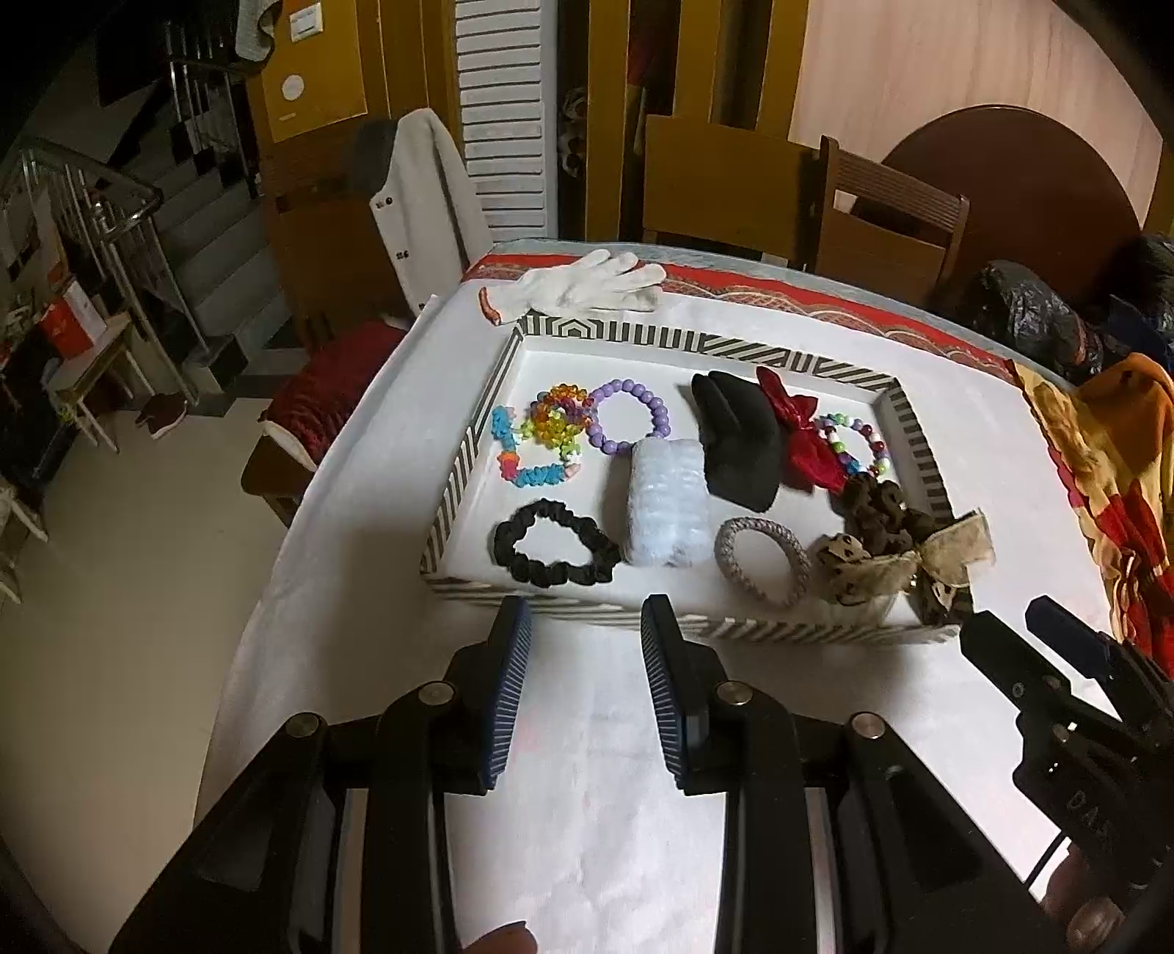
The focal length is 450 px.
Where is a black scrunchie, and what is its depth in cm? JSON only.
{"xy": [605, 555], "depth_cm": 25.0}
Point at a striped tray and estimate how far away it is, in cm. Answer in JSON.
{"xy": [890, 412], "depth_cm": 32.4}
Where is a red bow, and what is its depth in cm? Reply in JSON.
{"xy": [813, 459], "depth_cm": 27.0}
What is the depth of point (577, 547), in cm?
26.4
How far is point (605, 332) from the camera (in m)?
0.34
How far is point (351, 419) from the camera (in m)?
0.35
